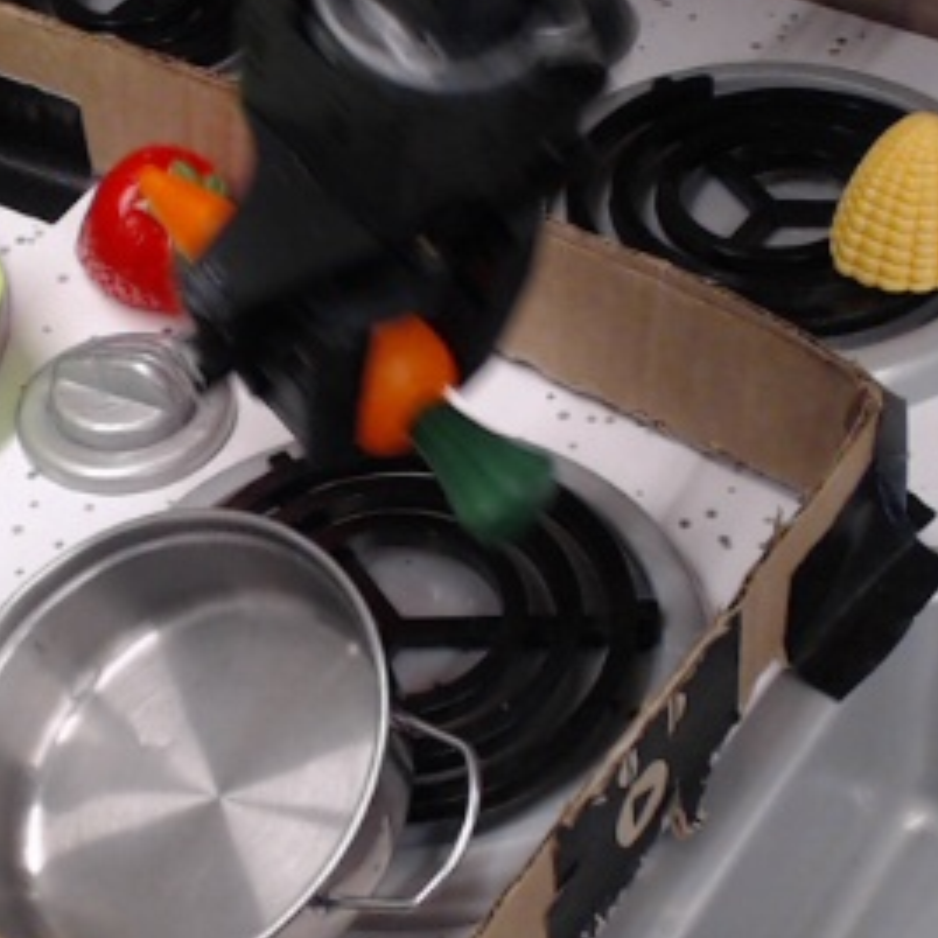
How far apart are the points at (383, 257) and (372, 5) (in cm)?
6.5
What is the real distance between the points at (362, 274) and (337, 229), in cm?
2.4
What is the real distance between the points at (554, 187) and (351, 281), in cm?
5.4
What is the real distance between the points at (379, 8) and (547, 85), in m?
0.067
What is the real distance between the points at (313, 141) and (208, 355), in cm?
4.4
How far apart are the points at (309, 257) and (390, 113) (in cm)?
3.3
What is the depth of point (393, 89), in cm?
36.2
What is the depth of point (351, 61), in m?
0.359
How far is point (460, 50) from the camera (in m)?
0.355
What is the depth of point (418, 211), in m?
0.395
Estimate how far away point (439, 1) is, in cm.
34.8
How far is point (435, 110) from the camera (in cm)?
37.2
